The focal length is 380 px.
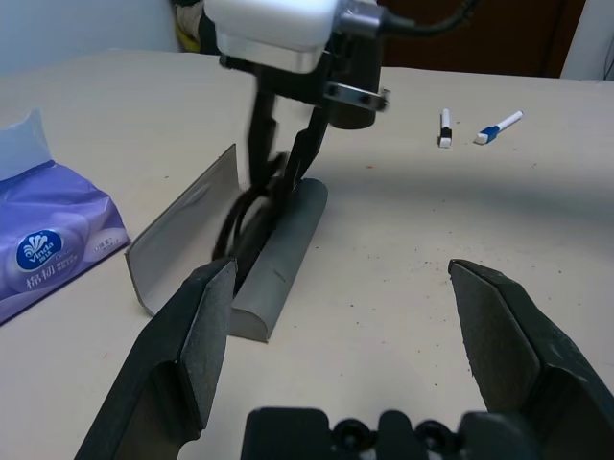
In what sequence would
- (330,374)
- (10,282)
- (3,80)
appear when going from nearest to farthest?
(330,374), (10,282), (3,80)

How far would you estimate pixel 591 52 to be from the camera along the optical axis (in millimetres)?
1738

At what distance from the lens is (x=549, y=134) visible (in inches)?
16.51

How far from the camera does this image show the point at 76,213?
0.25 m

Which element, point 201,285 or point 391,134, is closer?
point 201,285

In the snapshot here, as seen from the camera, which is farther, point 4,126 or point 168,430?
point 4,126

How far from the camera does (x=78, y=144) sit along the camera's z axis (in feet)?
1.55

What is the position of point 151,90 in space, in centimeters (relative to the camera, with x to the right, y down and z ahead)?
(-27.6, -24.7, 65.9)

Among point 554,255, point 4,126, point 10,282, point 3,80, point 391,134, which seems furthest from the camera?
point 3,80

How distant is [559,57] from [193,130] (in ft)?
6.64

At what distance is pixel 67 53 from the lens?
1.31 metres

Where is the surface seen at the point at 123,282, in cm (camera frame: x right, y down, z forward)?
(-12.8, 3.6, 26.0)

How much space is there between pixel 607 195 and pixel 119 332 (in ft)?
1.26

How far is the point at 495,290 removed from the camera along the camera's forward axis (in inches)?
3.65

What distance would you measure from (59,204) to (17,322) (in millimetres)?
79

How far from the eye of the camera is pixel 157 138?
473 millimetres

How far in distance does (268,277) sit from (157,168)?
0.25 metres

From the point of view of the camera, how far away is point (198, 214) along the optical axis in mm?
266

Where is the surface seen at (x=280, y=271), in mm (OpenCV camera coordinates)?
(-17, 25, 234)

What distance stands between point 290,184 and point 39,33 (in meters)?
1.44

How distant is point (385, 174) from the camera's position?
36.5cm

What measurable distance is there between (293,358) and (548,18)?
215.9 centimetres

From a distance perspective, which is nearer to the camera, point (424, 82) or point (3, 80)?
point (424, 82)
